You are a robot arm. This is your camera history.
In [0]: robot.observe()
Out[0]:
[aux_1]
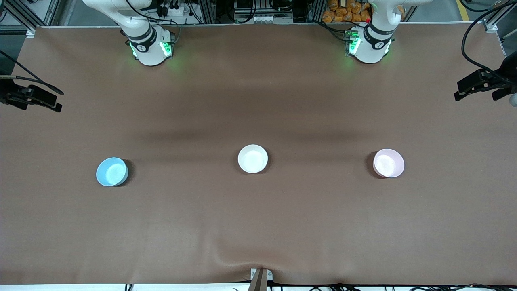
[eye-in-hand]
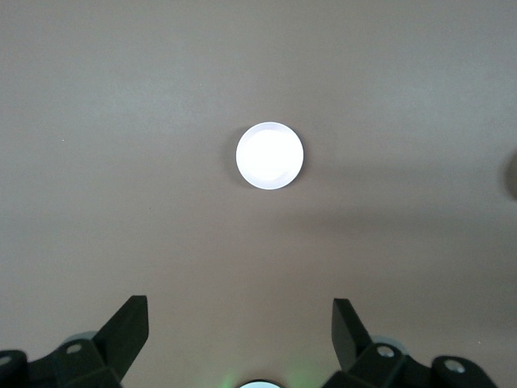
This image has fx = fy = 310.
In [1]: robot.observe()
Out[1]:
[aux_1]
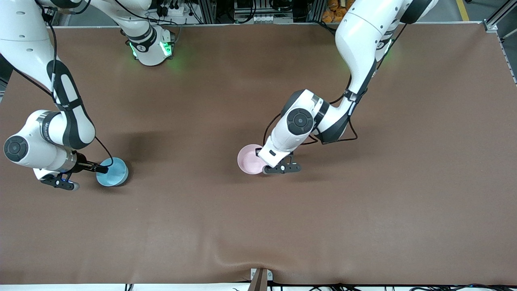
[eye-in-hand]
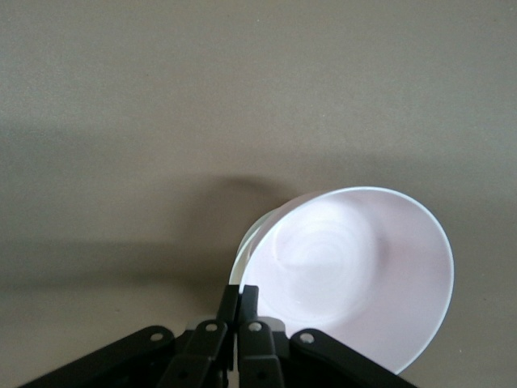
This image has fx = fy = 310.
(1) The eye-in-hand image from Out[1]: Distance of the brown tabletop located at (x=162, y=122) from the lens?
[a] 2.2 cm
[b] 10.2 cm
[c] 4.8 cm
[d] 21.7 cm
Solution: [d]
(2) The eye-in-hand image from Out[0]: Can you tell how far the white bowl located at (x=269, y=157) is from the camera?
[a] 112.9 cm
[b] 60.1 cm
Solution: [b]
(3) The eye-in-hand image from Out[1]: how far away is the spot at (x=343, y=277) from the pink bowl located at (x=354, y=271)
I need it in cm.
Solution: 0.9 cm
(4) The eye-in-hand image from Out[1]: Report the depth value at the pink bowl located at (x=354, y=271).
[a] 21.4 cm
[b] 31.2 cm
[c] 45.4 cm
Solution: [a]
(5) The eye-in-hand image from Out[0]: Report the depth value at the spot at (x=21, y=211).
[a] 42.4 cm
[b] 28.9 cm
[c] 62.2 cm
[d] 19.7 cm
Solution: [c]
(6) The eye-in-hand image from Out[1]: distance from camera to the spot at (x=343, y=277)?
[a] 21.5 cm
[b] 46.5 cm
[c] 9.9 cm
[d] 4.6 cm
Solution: [a]
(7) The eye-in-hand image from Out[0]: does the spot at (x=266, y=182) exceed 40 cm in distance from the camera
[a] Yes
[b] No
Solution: [a]
